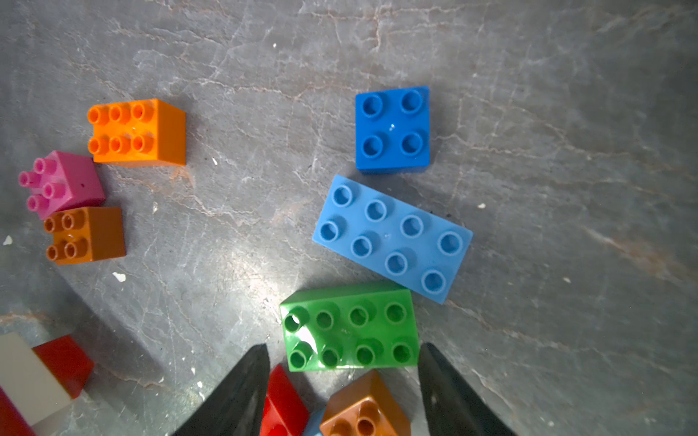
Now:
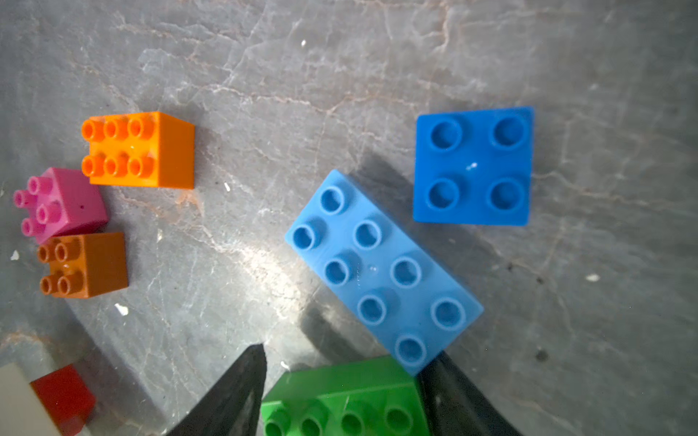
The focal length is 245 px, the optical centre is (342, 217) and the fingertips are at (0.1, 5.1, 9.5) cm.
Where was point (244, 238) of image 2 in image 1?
[231, 203]
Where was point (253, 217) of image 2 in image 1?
[237, 184]
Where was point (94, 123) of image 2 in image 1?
[99, 109]
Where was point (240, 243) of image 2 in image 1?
[227, 206]
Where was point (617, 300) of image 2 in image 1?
[497, 219]
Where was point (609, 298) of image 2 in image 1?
[492, 219]
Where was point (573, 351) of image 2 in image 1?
[473, 259]
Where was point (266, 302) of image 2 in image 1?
[250, 253]
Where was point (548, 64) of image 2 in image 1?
[446, 60]
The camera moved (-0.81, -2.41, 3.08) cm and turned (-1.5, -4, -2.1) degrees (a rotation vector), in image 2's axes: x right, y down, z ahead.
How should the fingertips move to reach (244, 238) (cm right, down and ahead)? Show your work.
In image 1: (231, 203)
Lens distortion: small
Without the rotation = (231, 203) rotated by (1.5, 4, 2.1) degrees = (251, 193)
Disparity in y = 193 - 238 = -45 px
Pixels from centre = 193 - 217 = -24 px
Depth = (focal length * move down - pixels from centre * move ahead) / disparity = (245 * (-2.41) - (-24) * 3.08) / (-45) = (-590.45 - (-73.92)) / (-45) = -516.53 / (-45) = 11.5 cm
Right of the camera = (x - centre x) * depth / focal length = (244 - 342) * 11.5 / 245 = -4.6 cm
Down from the camera = (y - centre y) * depth / focal length = (238 - 217) * 11.5 / 245 = 1.0 cm
From the fingertips = (right, down, depth) - fingertips = (-4.6, 1.0, 11.5) - (0.1, 5.1, 9.5) = (-4.7, -4.1, 2.0) cm
Between the fingers? no
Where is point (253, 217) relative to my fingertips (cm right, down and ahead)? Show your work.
In image 1: (237, 184)
Lens distortion: small
Without the rotation = (237, 184) rotated by (1.5, 4, 2.1) degrees = (258, 175)
Disparity in y = 175 - 217 = -42 px
Pixels from centre = 175 - 217 = -42 px
Depth = (focal length * move down - pixels from centre * move ahead) / disparity = (245 * (-2.41) - (-42) * 3.08) / (-42) = (-590.45 - (-129.36)) / (-42) = -461.09 / (-42) = 11.0 cm
Right of the camera = (x - centre x) * depth / focal length = (253 - 342) * 11.0 / 245 = -4.0 cm
Down from the camera = (y - centre y) * depth / focal length = (217 - 217) * 11.0 / 245 = 0.0 cm
From the fingertips = (right, down, depth) - fingertips = (-4.0, 0.0, 11.0) - (0.1, 5.1, 9.5) = (-4.1, -5.1, 1.5) cm
Between the fingers? no
